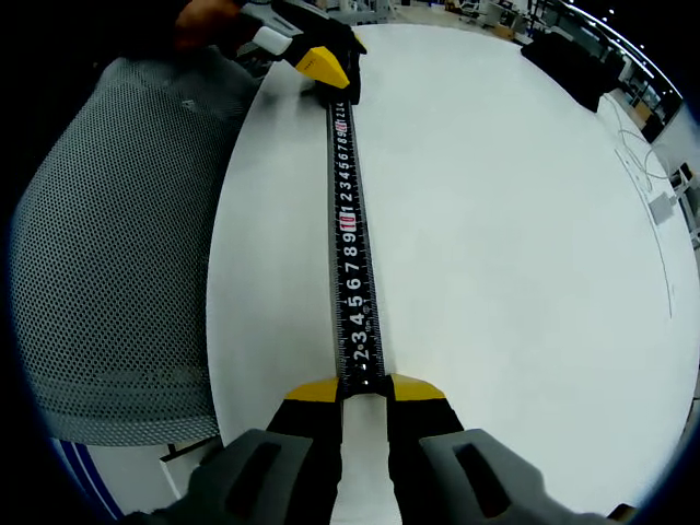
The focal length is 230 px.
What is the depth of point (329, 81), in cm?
14.8
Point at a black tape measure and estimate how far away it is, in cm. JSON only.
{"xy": [358, 338], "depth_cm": 11.9}
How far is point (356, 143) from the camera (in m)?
0.167
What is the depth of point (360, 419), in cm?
11.9
